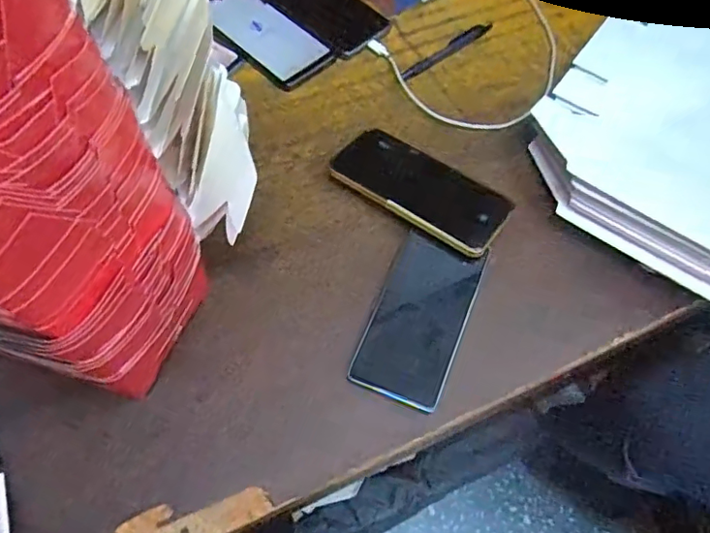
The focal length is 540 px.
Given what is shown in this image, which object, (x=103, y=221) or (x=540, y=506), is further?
(x=540, y=506)

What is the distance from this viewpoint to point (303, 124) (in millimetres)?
570

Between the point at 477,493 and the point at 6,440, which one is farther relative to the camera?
the point at 477,493

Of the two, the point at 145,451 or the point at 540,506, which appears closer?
the point at 145,451

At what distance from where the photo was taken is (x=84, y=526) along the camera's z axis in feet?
1.29

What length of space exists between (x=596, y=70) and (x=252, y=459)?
52.5 cm

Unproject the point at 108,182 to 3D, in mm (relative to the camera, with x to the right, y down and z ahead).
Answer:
(-126, -43, 276)

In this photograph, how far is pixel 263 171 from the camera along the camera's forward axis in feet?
1.76

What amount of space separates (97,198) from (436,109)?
40.5cm

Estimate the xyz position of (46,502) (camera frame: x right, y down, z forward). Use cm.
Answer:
(-22.4, 17.1, 39.4)

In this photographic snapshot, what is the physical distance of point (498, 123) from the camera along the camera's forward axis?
57.6 cm

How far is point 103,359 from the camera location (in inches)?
13.64

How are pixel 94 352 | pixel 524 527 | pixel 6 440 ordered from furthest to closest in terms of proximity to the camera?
1. pixel 524 527
2. pixel 6 440
3. pixel 94 352

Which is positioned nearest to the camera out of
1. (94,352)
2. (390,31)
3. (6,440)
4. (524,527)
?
(94,352)

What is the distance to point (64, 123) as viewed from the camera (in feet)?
0.76

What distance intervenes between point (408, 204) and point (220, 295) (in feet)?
0.62

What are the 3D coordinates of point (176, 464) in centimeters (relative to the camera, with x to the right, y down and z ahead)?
(-14.0, 15.5, 42.5)

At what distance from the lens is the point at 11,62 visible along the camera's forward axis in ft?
0.65

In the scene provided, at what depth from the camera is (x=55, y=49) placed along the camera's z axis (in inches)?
8.61

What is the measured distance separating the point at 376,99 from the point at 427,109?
57 mm

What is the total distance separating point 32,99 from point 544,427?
3.443ft

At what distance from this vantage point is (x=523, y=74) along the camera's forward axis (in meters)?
0.61

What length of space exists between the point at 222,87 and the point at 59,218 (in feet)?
0.64
